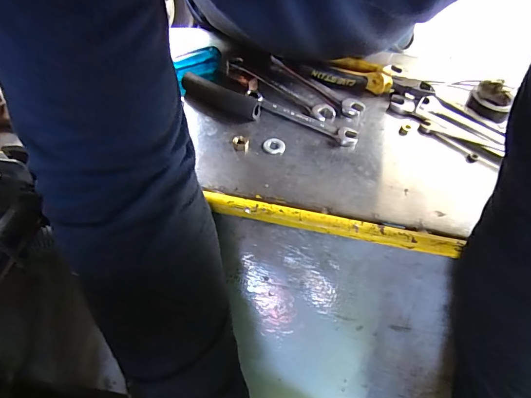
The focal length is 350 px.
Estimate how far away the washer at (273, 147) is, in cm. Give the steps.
Edges: (262, 146), (285, 146)
Physical size: about 2.3 cm
Size in the image = 285 - 262 = 23 px
Distance = focal length * physical size / size in the image = 350 * 2.3 / 23 = 35.0 cm
